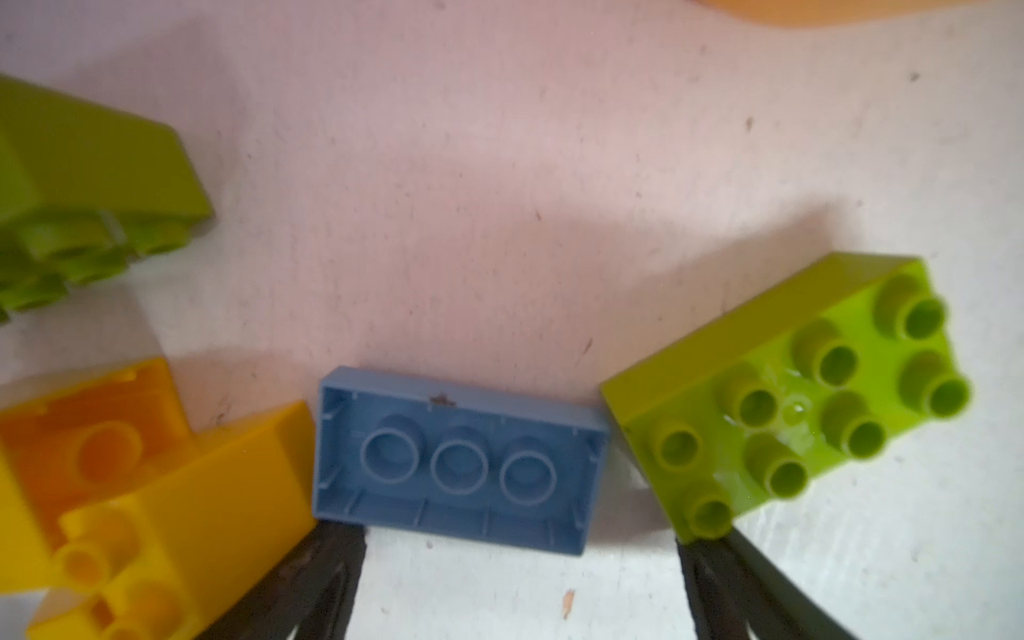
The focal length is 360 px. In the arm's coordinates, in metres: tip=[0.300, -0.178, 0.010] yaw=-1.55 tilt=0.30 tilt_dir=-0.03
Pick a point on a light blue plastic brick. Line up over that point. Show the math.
Light blue plastic brick: pixel (446, 458)
Spot straight below the gripper: (512, 521)
Gap right in the picture ≈ -0.016 m
Gap up in the picture ≈ 0.021 m
Picture right, in the arm's axes = (cos(yaw), sin(yaw)) = (cos(-1.55), sin(-1.55)) = (0.021, -1.000)
Picture up, in the arm's axes = (-sin(yaw), cos(yaw)) = (1.000, 0.021)
Move = gap right · picture right + gap up · picture up = -0.016 · (0.021, -1.000) + 0.021 · (1.000, 0.021) = (0.021, 0.016) m
Goal = tip + move = (0.300, -0.178) + (0.021, 0.016) = (0.321, -0.162) m
Distance to move = √(0.021² + 0.016²) = 0.026 m
Already lined up (within 0.02 m)? 0.026 ≥ 0.02, so no
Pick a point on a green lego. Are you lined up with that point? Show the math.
Green lego: pixel (784, 392)
Spot straight below the gripper: (512, 521)
Gap right in the picture ≈ 0.055 m
Gap up in the picture ≈ 0.039 m
Picture right, in the arm's axes = (cos(yaw), sin(yaw)) = (cos(-1.55), sin(-1.55)) = (0.021, -1.000)
Picture up, in the arm's axes = (-sin(yaw), cos(yaw)) = (1.000, 0.021)
Move = gap right · picture right + gap up · picture up = 0.055 · (0.021, -1.000) + 0.039 · (1.000, 0.021) = (0.040, -0.054) m
Goal = tip + move = (0.300, -0.178) + (0.040, -0.054) = (0.340, -0.232) m
Distance to move = √(0.040² + (-0.054)²) = 0.067 m
Lined up (within 0.02 m)? 0.067 ≥ 0.02, so no
